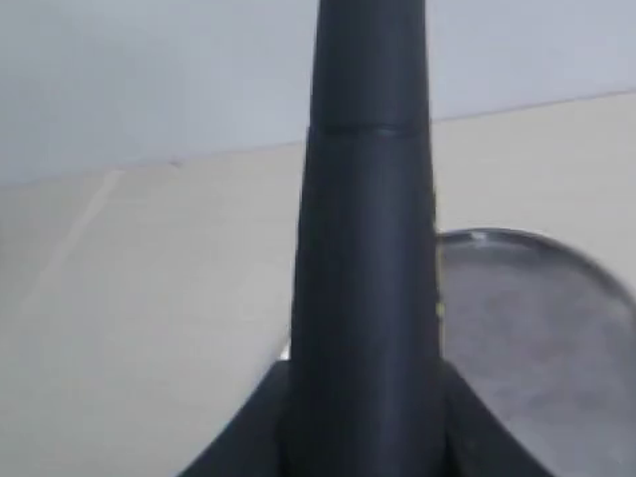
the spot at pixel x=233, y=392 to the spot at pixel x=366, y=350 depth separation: 41.7 centimeters
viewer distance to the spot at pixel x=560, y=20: 41.3 centimeters
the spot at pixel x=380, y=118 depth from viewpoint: 9.1 centimeters
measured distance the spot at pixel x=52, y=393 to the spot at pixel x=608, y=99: 54.0 centimeters
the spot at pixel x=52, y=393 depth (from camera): 63.3 centimeters
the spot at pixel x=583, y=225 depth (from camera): 40.3 centimeters
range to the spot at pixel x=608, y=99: 45.3 centimeters
